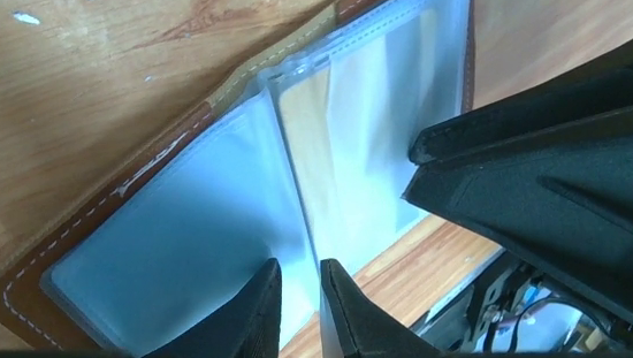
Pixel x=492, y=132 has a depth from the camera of 16 cm.
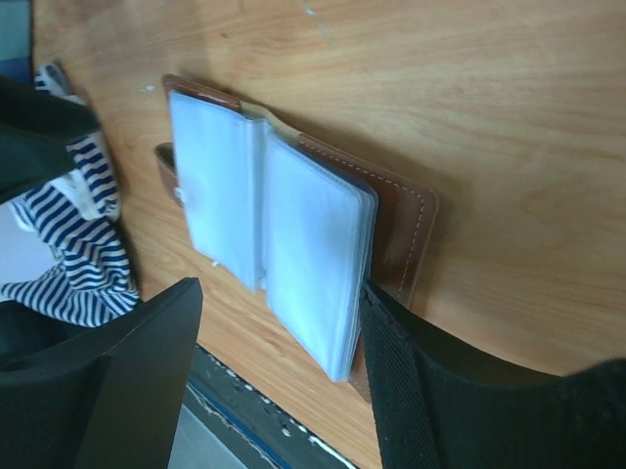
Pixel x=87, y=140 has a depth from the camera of 32 cm.
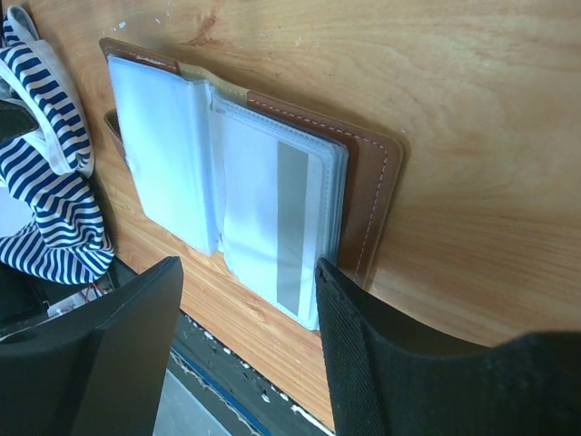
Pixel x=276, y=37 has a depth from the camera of 13 cm.
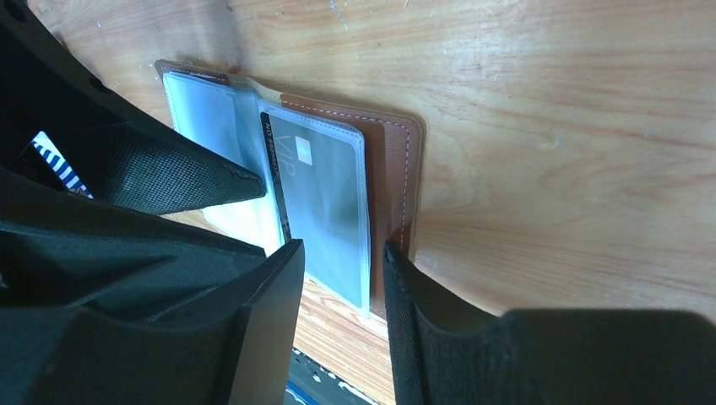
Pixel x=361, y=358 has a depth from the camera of 22 cm.
